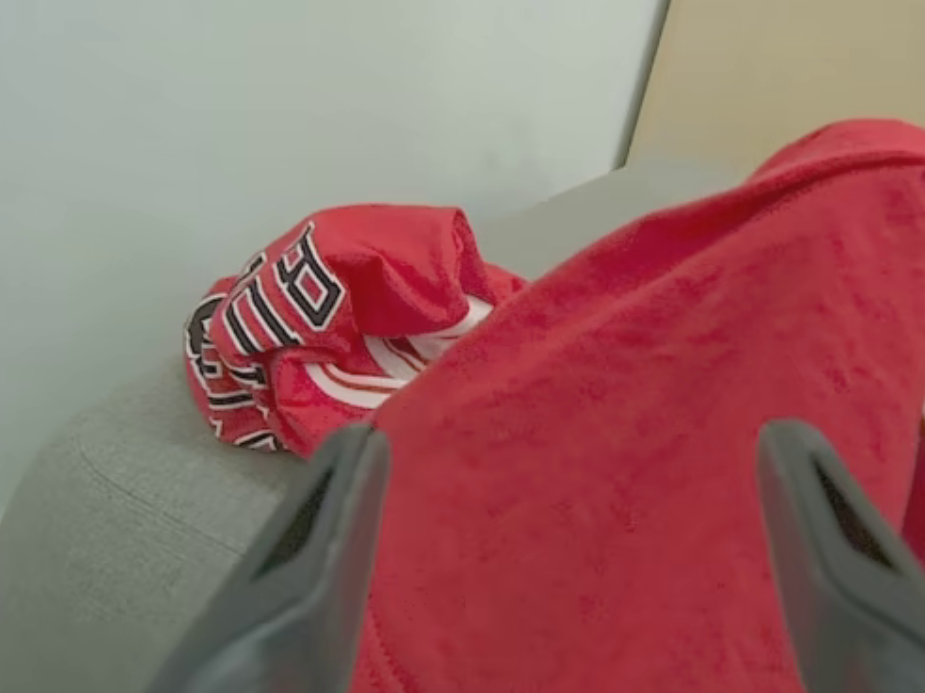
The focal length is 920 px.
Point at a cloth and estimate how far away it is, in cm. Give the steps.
Pixel: (317, 330)
Endpoints: (204, 413), (466, 222)
Apparent span = √((466 - 204)² + (413 - 222)²) = 324 px
True span ≈ 16.5 cm
Distance = focal length × true span / apparent span = 920 × 16.5 / 324 = 46.9 cm
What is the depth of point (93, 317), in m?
0.747
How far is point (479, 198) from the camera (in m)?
1.309
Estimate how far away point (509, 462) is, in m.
0.185
